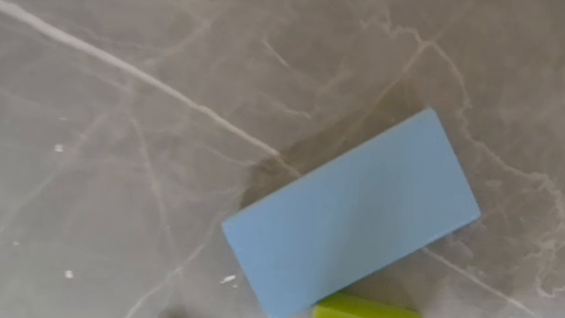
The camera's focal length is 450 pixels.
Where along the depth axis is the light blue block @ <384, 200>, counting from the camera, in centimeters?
Approximately 11.4 cm.
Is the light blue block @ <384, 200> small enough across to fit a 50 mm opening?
Yes.
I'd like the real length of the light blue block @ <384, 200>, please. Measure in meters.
Approximately 0.060 m.
